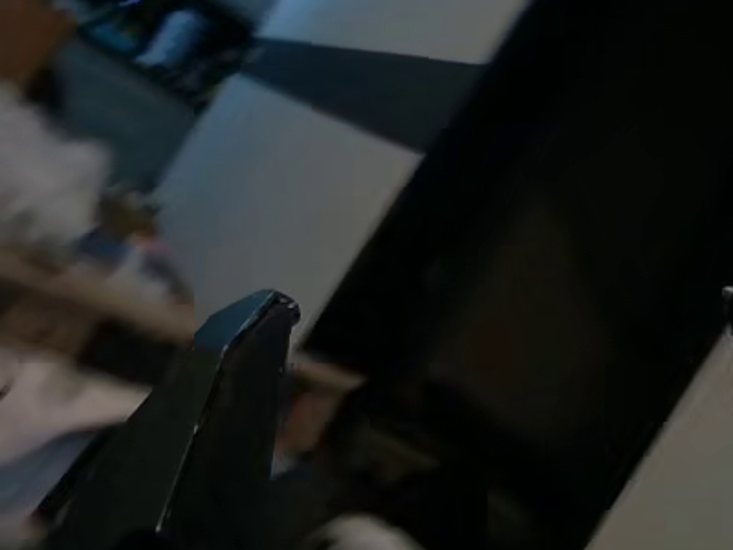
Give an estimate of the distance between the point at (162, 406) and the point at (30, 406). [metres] Around 0.318m.
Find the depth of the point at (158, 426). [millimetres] I'd say 81mm.
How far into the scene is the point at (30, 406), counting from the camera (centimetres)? Maybe 36.9cm.
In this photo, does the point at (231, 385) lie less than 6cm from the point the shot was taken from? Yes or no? No
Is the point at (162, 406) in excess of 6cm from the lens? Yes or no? Yes
